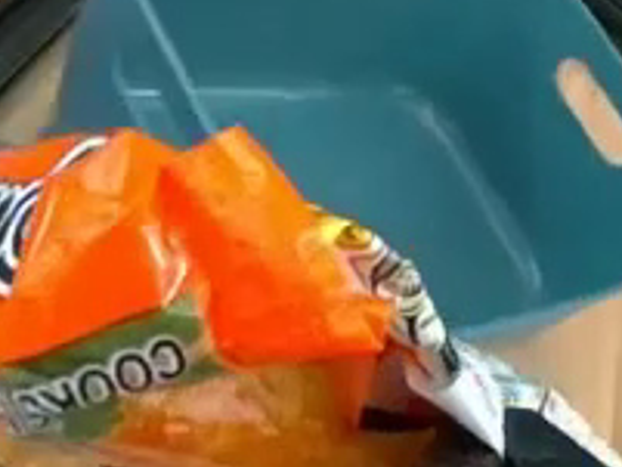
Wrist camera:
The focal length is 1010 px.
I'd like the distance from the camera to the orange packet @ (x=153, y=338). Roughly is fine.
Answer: 10cm, roughly.
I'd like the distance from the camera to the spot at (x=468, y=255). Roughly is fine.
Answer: 39cm, roughly.
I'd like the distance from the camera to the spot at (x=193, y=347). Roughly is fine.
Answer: 10cm, roughly.
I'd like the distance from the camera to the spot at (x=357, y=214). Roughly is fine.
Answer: 37cm, roughly.
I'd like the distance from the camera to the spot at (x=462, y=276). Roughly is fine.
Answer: 38cm, roughly.
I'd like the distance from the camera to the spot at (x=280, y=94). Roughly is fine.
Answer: 38cm, roughly.
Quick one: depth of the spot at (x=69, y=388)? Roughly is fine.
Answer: Roughly 10cm from the viewpoint.
